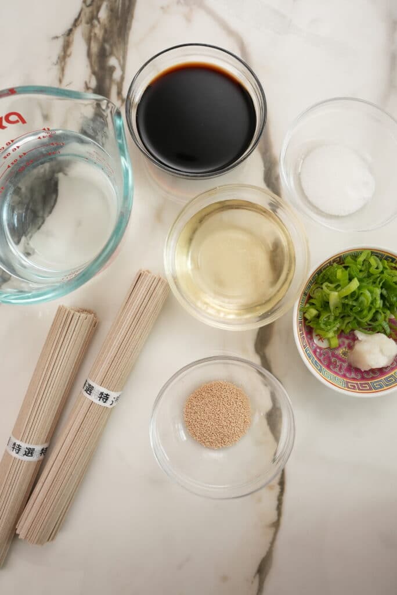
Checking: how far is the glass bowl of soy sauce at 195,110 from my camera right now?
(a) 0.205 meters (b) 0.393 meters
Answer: b
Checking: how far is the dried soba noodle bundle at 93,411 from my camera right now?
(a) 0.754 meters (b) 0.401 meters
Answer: b
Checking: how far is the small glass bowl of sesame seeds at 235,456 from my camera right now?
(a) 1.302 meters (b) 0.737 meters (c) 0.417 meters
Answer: c
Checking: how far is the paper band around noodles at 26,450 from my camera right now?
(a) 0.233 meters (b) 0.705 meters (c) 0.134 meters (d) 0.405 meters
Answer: d
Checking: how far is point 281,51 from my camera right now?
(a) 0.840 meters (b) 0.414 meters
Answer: b
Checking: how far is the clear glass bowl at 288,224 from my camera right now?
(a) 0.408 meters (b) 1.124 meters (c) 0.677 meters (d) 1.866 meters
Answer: a
